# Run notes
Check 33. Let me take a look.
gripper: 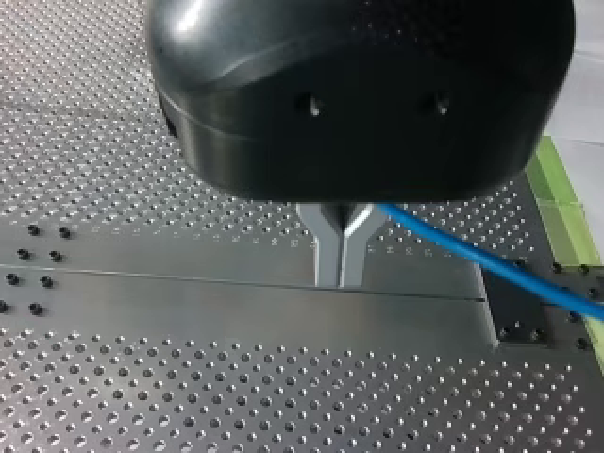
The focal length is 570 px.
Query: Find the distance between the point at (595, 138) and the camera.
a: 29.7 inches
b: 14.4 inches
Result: a
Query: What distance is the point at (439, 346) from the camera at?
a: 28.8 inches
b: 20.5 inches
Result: b
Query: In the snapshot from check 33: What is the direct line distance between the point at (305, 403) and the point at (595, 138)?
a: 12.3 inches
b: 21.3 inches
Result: b
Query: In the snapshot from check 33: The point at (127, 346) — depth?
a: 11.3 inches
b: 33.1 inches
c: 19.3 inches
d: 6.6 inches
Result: c
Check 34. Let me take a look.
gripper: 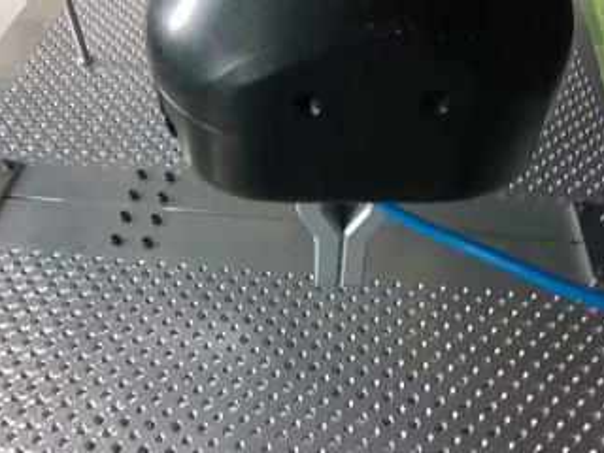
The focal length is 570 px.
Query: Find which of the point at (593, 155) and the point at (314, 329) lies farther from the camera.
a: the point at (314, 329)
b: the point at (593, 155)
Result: b
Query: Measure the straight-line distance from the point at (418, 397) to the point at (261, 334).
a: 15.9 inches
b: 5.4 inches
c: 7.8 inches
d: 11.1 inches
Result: b
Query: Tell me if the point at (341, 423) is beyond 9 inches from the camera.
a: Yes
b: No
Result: a
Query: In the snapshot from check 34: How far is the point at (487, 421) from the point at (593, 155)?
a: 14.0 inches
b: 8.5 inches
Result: a
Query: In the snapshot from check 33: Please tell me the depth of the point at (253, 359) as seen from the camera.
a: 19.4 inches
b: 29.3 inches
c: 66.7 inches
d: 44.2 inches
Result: a
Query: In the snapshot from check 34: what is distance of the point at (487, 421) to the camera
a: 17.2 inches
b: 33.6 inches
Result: a
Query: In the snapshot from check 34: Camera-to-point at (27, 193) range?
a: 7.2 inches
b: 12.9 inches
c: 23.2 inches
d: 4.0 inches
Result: c
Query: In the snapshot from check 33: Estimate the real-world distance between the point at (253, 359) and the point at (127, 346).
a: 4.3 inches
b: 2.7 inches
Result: a
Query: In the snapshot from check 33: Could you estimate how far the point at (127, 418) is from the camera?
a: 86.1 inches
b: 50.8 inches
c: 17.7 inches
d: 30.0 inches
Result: c
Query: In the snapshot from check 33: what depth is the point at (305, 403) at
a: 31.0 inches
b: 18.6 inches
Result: b
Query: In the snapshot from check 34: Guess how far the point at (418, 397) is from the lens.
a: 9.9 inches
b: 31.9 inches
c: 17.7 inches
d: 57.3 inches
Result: c
